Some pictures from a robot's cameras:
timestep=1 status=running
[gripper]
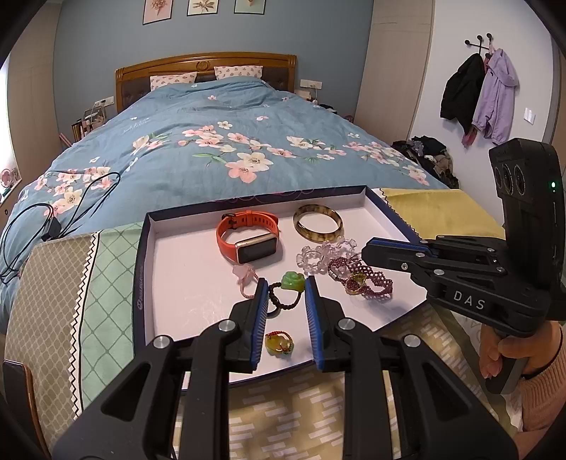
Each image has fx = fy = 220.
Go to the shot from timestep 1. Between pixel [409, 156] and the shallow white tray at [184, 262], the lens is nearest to the shallow white tray at [184, 262].
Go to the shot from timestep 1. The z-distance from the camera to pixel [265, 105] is 135.5 cm.
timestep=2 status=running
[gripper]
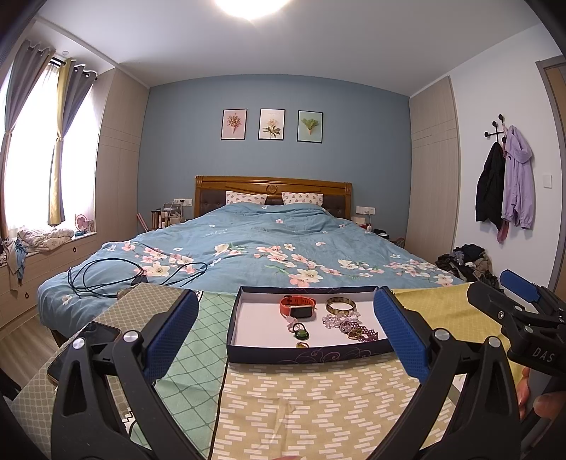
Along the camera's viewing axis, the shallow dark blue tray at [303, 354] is 24.7 cm out.
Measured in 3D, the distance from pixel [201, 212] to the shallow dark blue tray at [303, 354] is 237.5 cm.
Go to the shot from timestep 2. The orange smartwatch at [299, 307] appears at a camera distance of 36.2 cm.
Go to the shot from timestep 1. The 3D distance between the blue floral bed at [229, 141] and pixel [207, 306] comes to 54.9 cm.
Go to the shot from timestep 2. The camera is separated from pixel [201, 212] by 237.9 cm.
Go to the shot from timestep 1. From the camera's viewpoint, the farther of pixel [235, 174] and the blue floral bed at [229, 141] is the blue floral bed at [229, 141].
